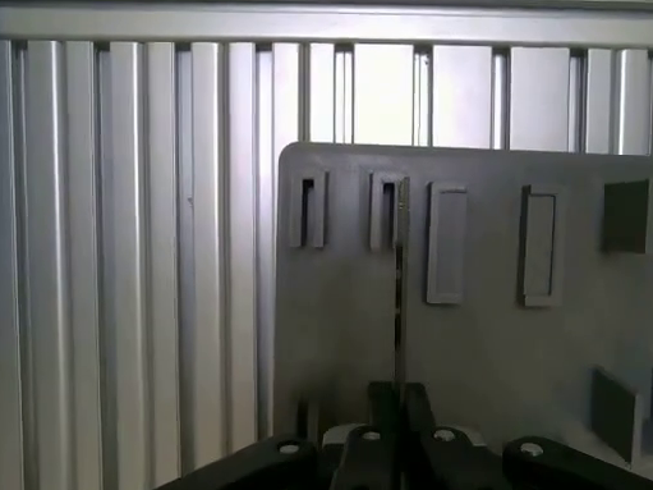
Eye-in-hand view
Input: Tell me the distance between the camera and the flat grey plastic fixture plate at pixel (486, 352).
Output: 0.245 m
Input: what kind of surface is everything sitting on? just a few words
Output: ribbed silver metal surface
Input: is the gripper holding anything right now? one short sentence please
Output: yes, it looks like it's holding a thin, flat piece seen edge-on between its black fingers.
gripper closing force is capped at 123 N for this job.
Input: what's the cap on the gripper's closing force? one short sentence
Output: the closing force is capped at 123 N.
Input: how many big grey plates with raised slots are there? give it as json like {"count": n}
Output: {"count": 1}
